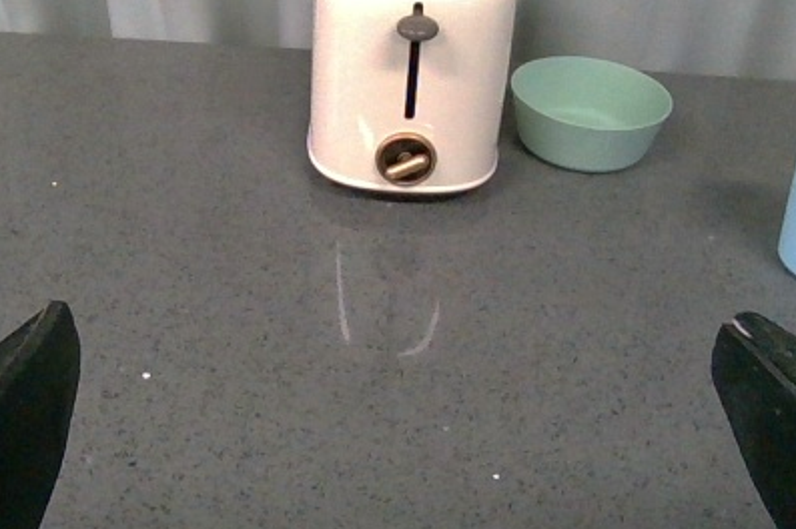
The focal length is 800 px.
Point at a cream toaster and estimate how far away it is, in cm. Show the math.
Position in the image: (414, 25)
Endpoints: (313, 38), (511, 48)
Apparent size = sqrt((511 - 313)^2 + (48 - 38)^2) = 198 px
Actual size: about 12.5 cm
Depth = focal length * actual size / apparent size = 800 * 12.5 / 198 = 50.5 cm
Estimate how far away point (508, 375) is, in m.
0.422
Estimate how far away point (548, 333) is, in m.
0.452
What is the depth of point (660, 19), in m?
0.728
